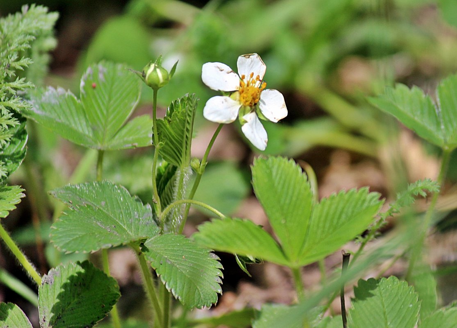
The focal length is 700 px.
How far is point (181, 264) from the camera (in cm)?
13.8
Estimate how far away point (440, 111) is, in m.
0.170
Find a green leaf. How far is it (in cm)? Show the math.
Location: (95, 110)
Edge pixels: (24, 110), (150, 119)
Size in the image = √((150 - 24)² + (119 - 110)²) = 126 px
True size ≈ 3.0 cm
Depth = focal length · true size / size in the image = 700 · 3.0 / 126 = 16.7 cm
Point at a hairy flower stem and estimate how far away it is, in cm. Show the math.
Location: (156, 156)
Edge pixels: (153, 89), (162, 229)
Size in the image = √((162 - 153)² + (229 - 89)²) = 140 px
True size ≈ 2.8 cm
Depth = focal length · true size / size in the image = 700 · 2.8 / 140 = 14.0 cm
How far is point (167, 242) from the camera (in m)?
0.140
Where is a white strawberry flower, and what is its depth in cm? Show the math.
Location: (243, 97)
Edge pixels: (214, 62), (267, 140)
Size in the image = √((267 - 214)² + (140 - 62)²) = 94 px
True size ≈ 1.9 cm
Depth = focal length · true size / size in the image = 700 · 1.9 / 94 = 14.1 cm
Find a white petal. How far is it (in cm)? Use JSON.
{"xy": [255, 131], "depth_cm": 14.2}
